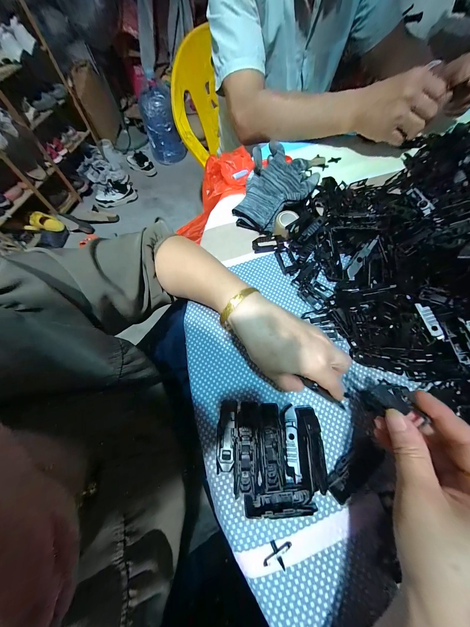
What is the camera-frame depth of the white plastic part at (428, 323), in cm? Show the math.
Edge pixels: (420, 303), (439, 340)
True size parallel to the image plane ≈ 4.6 cm
Size in the image = √((439 − 420)² + (340 − 303)²) = 42 px
Focal length ≈ 210 px
Depth = focal length × true size ÷ size in the image = 210 × 4.6 ÷ 42 = 23.0 cm
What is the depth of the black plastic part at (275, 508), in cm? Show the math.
Edge pixels: (244, 509), (315, 503)
True size parallel to the image plane ≈ 6.7 cm
Size in the image = √((315 − 244)² + (509 − 503)²) = 71 px
Depth = focal length × true size ÷ size in the image = 210 × 6.7 ÷ 71 = 19.8 cm
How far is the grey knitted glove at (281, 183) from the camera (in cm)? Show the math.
Edge pixels: (280, 143), (251, 229)
True size parallel to the image plane ≈ 14.7 cm
Size in the image = √((280 − 251)² + (229 − 143)²) = 91 px
Depth = focal length × true size ÷ size in the image = 210 × 14.7 ÷ 91 = 33.9 cm
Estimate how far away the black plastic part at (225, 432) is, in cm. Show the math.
Edge pixels: (228, 400), (224, 472)
True size parallel to the image plane ≈ 7.7 cm
Size in the image = √((228 − 224)² + (472 − 400)²) = 72 px
Depth = focal length × true size ÷ size in the image = 210 × 7.7 ÷ 72 = 22.5 cm
